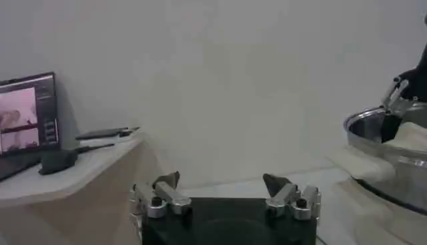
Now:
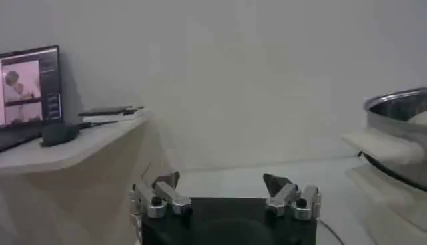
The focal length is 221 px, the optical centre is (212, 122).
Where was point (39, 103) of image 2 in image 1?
[36, 129]
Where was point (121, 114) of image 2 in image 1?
[117, 136]
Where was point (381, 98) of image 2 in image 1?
[359, 116]
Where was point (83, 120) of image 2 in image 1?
[80, 144]
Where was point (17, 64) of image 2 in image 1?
[13, 92]
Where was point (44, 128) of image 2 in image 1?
[41, 154]
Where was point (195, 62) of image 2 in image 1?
[188, 84]
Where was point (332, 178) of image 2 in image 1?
[323, 189]
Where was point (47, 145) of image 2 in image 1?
[47, 173]
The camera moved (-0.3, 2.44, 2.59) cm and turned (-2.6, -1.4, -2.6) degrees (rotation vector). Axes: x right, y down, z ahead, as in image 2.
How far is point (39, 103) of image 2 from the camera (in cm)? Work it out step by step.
In image 1: (36, 129)
Lens distortion: small
Without the rotation = (36, 129) rotated by (2.6, 1.4, 2.6) degrees = (45, 111)
Parallax in y = 111 - 103 = 8 px, too small to triangulate
Depth by eye: about 67.6 cm
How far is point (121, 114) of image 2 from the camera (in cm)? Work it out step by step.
In image 1: (117, 136)
Lens distortion: small
Without the rotation = (117, 136) rotated by (2.6, 1.4, 2.6) degrees = (123, 122)
Parallax in y = 122 - 114 = 8 px, too small to triangulate
Depth by eye: about 63.2 cm
